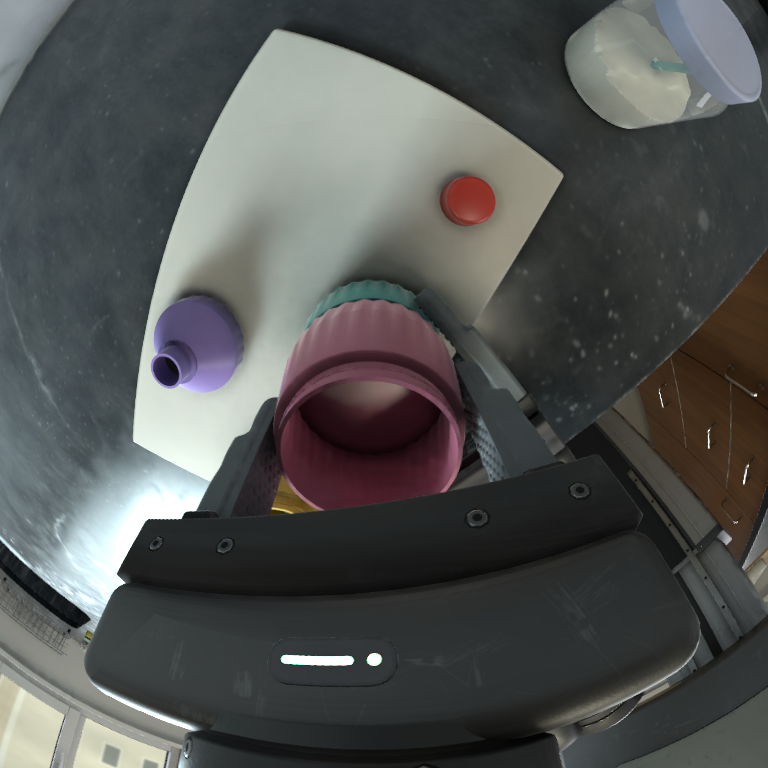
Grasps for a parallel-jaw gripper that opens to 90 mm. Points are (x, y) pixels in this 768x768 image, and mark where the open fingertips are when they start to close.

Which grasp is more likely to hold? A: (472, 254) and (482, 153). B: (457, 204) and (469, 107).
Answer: A

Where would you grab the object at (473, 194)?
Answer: [[453, 161], [477, 241]]

